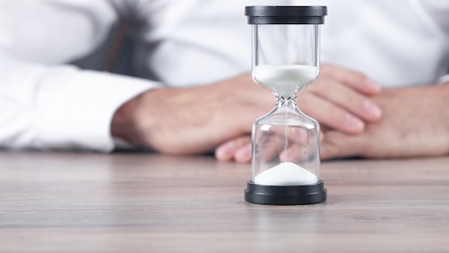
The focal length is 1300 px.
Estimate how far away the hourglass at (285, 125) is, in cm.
72.7
